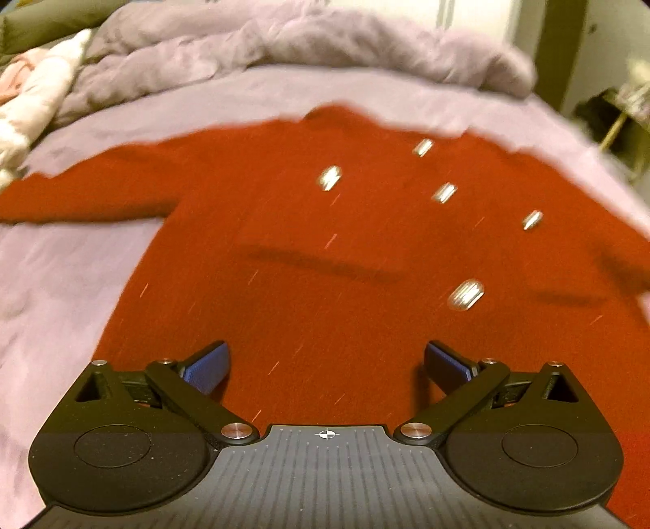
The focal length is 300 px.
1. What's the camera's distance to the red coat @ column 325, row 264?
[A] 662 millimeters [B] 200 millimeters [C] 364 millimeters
B
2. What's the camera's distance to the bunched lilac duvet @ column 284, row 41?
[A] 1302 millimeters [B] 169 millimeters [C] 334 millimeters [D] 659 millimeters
D
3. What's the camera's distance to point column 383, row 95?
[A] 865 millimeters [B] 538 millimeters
B
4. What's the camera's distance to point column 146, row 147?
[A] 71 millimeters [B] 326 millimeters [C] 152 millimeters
B
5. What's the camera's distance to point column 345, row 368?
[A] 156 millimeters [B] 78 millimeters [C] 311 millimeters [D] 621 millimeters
A
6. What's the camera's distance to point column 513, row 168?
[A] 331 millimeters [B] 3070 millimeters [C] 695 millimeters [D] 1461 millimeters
A
